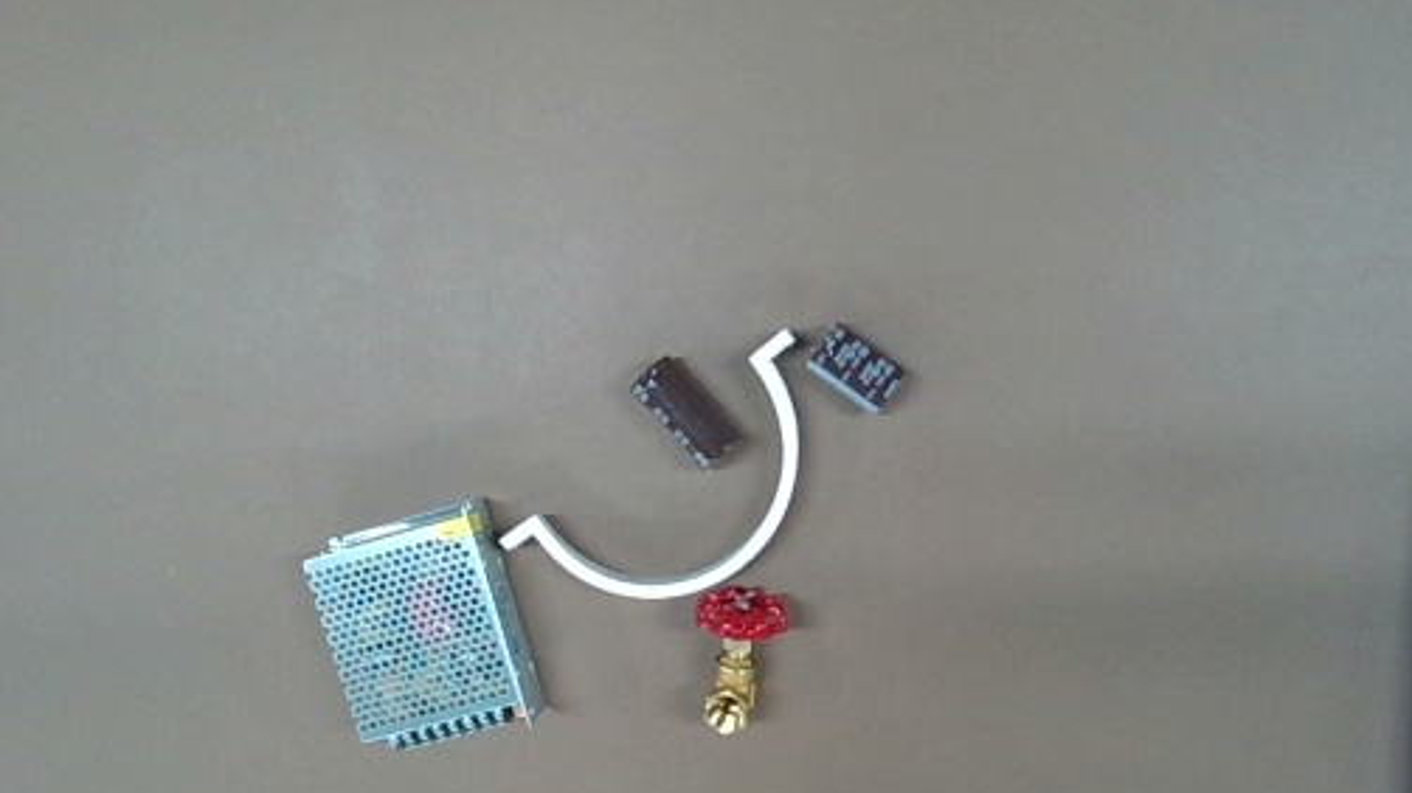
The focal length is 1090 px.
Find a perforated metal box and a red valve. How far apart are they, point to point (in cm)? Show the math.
Perforated metal box: pixel (412, 594), depth ≈ 59.9 cm
Red valve: pixel (735, 611), depth ≈ 59.1 cm
Gap across the image ≈ 17.8 cm
Depth gap = 59.9 - 59.1 = 0.8 cm
Total distance = √(gap across the image² + depth gap²) = √(17.8² + 0.8²) = 17.8 cm
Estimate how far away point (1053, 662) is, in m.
0.615
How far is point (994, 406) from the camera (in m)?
0.601
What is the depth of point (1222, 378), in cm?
59.0
